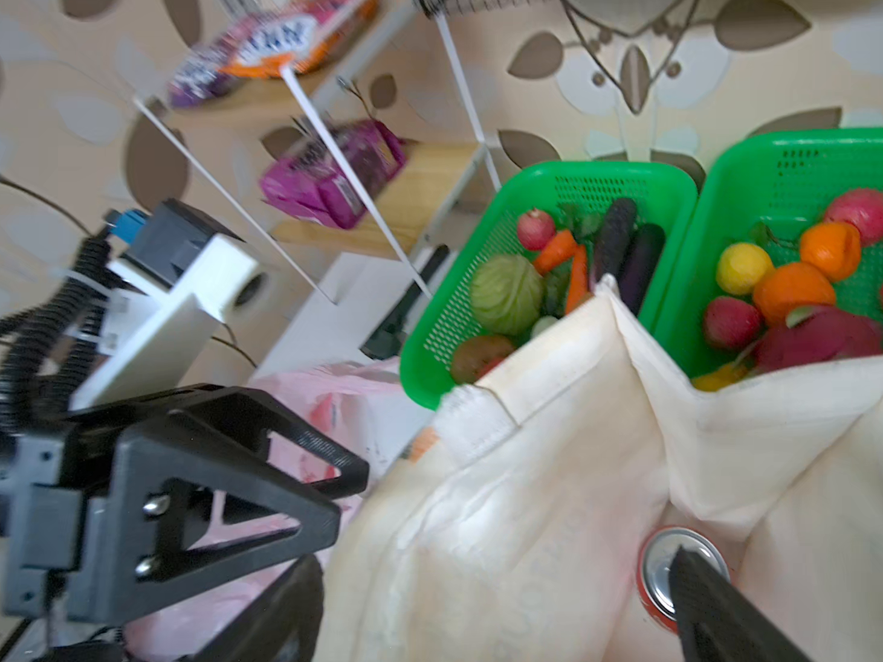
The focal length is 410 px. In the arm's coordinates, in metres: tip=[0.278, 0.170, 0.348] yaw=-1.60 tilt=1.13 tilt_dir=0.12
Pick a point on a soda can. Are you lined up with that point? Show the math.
Soda can: pixel (650, 583)
Going straight down, the gripper lands at: (614, 639)
Error right in the picture ≈ 0.036 m
Error up in the picture ≈ 0.025 m
Picture right, in the arm's axes = (cos(yaw), sin(yaw)) = (cos(-1.60), sin(-1.60)) = (-0.029, -1.000)
Picture up, in the arm's axes = (-sin(yaw), cos(yaw)) = (1.000, -0.029)
Move = error right · picture right + error up · picture up = 0.036 · (-0.029, -1.000) + 0.025 · (1.000, -0.029) = (0.024, -0.037) m
New position = tip + move = (0.278, 0.170) + (0.024, -0.037) = (0.302, 0.133) m
Distance to move = √(0.024² + (-0.037)²) = 0.044 m
Lined up (within 0.02 m)? 0.044 ≥ 0.02, so no
